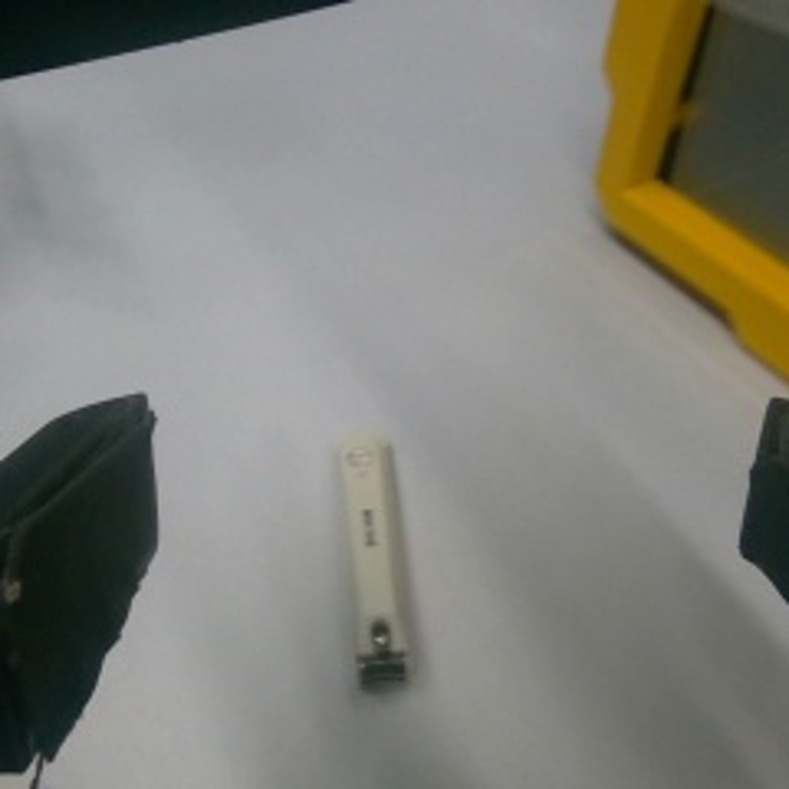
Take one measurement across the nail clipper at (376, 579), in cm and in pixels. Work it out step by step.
True size: about 6.6 cm
Edges: (364, 437), (386, 683)
Size in the image = sqrt((386 - 364)^2 + (683 - 437)^2) = 247 px
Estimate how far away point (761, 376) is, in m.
0.226
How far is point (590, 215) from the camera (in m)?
0.285
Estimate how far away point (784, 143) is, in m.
0.211
